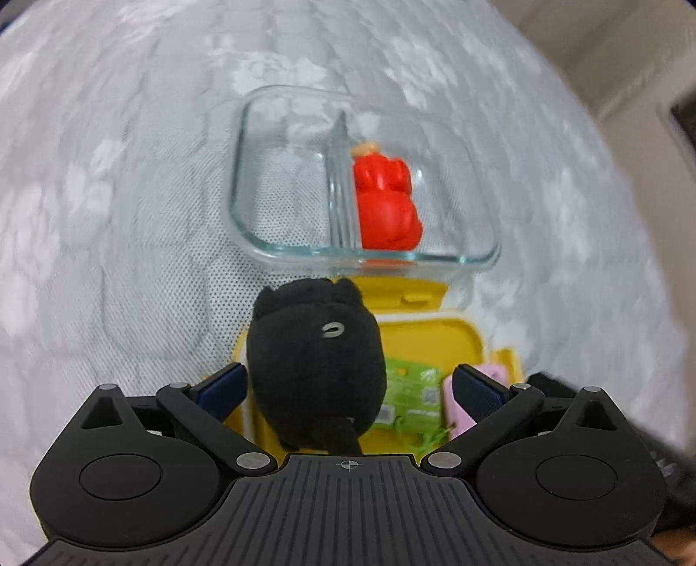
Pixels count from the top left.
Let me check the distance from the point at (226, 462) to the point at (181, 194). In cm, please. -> 19.7
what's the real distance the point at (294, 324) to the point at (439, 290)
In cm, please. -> 13.8
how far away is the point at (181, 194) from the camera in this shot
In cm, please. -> 20.1
